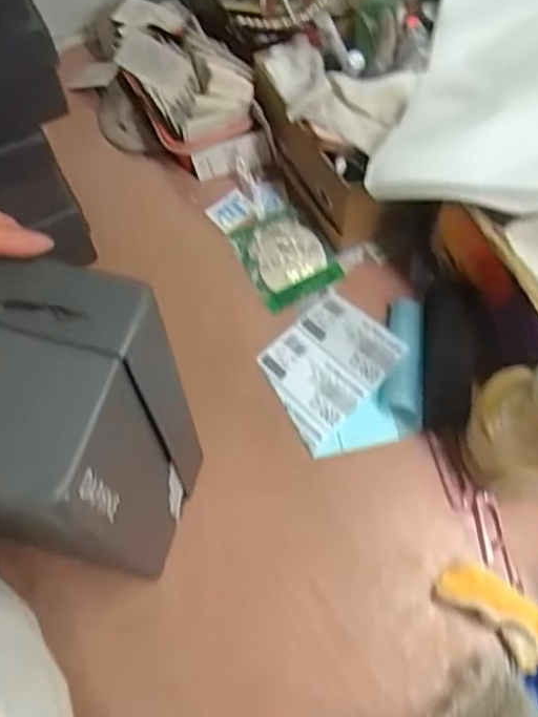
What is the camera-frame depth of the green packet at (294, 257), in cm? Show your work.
Edge pixels: (267, 216), (310, 294)
True size across the line of sight ≈ 8.7 cm
Size in pixels = √((310 - 267)² + (294 - 216)²) = 89 px
Focal length ≈ 720 px
Depth = focal length · true size / size in pixels = 720 · 8.7 / 89 = 70.4 cm
